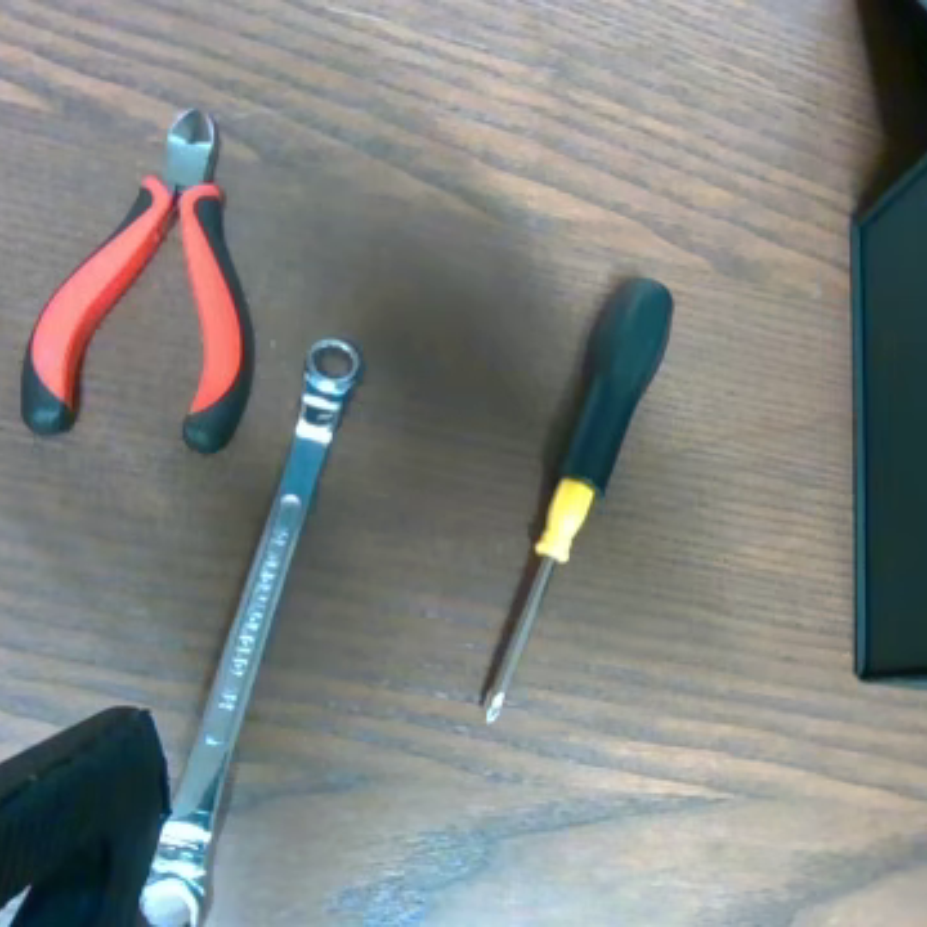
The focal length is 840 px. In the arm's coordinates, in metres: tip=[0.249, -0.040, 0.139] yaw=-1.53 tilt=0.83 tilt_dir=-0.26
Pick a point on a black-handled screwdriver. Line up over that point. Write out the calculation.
Black-handled screwdriver: at (567, 516)
Going straight down, the gripper lands at: (403, 749)
Error right in the picture ~ 0.042 m
Error up in the picture ~ 0.066 m
Picture right, in the arm's axes = (cos(yaw), sin(yaw)) = (cos(-1.53), sin(-1.53)) = (0.041, -0.999)
Picture up, in the arm's axes = (-sin(yaw), cos(yaw)) = (0.999, 0.041)
Move = error right * picture right + error up * picture up = 0.042 * (0.041, -0.999) + 0.066 * (0.999, 0.041) = (0.068, -0.039) m
Target = tip + move = (0.249, -0.040) + (0.068, -0.039) = (0.317, -0.079) m
Length of the move = sqrt(0.068**2 + (-0.039)**2) = 0.078 m
Lined up to begin with (within 0.02 m)? 0.078 >= 0.02, so no
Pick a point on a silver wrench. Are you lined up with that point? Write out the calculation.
Silver wrench: at (261, 606)
Going straight down, the gripper lands at: (403, 749)
Error right in the picture ~ -0.042 m
Error up in the picture ~ 0.036 m
Picture right, in the arm's axes = (cos(yaw), sin(yaw)) = (cos(-1.53), sin(-1.53)) = (0.041, -0.999)
Picture up, in the arm's axes = (-sin(yaw), cos(yaw)) = (0.999, 0.041)
Move = error right * picture right + error up * picture up = -0.042 * (0.041, -0.999) + 0.036 * (0.999, 0.041) = (0.034, 0.043) m
Target = tip + move = (0.249, -0.040) + (0.034, 0.043) = (0.283, 0.003) m
Length of the move = sqrt(0.034**2 + 0.043**2) = 0.055 m
Lined up (within 0.02 m)? 0.055 >= 0.02, so no
